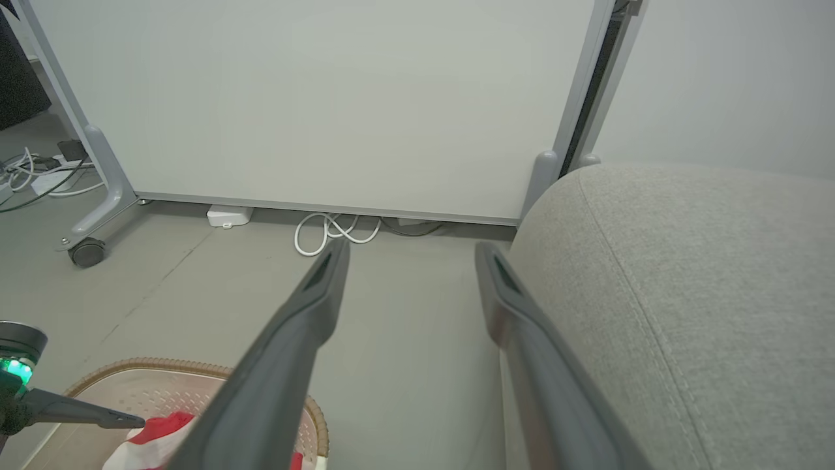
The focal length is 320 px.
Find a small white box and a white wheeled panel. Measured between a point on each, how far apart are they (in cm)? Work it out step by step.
Small white box: pixel (229, 213), depth ~ 77.6 cm
White wheeled panel: pixel (326, 98), depth ~ 58.0 cm
Gap in the image plane ~ 35.4 cm
Depth gap = 77.6 - 58.0 = 19.6 cm
Straight-line distance = sqrt(gap in the image plane**2 + depth gap**2) = sqrt(35.4**2 + 19.6**2) = 40.5 cm
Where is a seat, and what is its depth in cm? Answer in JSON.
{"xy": [705, 293], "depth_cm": 18.3}
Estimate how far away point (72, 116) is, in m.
0.639
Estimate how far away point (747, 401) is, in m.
0.135
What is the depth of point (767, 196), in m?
0.254
